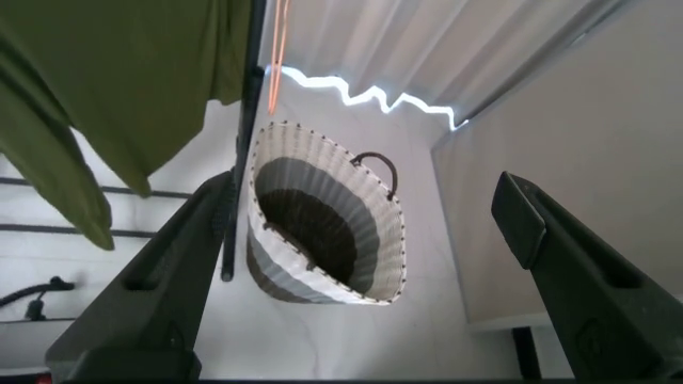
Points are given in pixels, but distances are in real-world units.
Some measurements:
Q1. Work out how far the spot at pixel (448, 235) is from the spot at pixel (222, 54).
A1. About 47.7 inches.

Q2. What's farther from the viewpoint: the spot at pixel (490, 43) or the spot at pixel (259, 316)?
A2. The spot at pixel (490, 43).

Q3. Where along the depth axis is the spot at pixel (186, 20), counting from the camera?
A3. About 22.1 inches.

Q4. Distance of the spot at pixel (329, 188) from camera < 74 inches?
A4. Yes.

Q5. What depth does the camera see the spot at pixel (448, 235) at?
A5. About 60.9 inches.

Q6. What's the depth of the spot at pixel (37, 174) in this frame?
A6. About 18.7 inches.

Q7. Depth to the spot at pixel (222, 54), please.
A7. About 28.3 inches.

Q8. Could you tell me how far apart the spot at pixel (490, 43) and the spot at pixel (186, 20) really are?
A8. About 50.1 inches.

